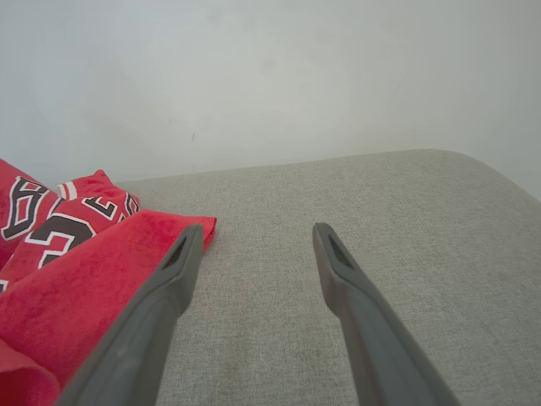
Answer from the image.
Camera distance of the red cloth located at column 19, row 254?
1) 3.8 inches
2) 7.1 inches

2) 7.1 inches

From the camera, how far is pixel column 462, row 221?
1) 45.7 inches
2) 96.3 inches
3) 10.3 inches
4) 21.7 inches

3) 10.3 inches

Guess how far pixel column 524, row 353 is from the lens.
1) 6.4 inches
2) 9.9 inches
3) 4.1 inches
4) 15.3 inches

1) 6.4 inches

Tell me if pixel column 216, row 119 is beyond 9 inches from the camera.
1) No
2) Yes

2) Yes

What's the depth of pixel column 288, row 288 in this frame?
1) 39.1 inches
2) 8.3 inches
3) 18.0 inches
4) 84.8 inches

2) 8.3 inches

